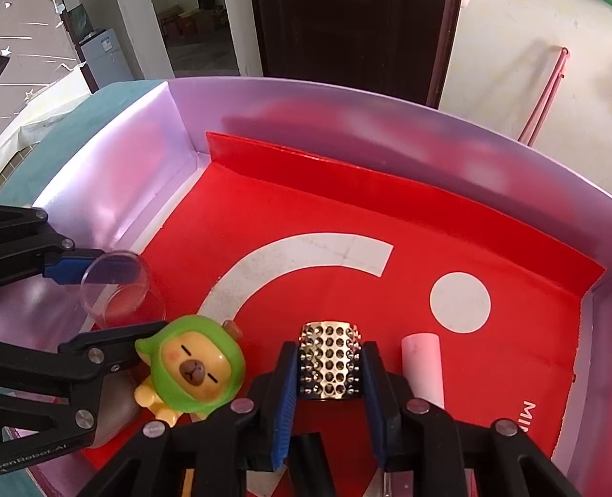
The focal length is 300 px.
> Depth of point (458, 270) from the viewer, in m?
approximately 0.13 m
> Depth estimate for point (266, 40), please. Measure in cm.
approximately 98 cm
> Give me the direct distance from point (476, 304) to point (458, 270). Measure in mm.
approximately 20 mm
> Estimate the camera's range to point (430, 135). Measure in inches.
approximately 5 in
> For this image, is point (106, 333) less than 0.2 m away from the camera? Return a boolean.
true
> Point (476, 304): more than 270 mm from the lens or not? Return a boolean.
false
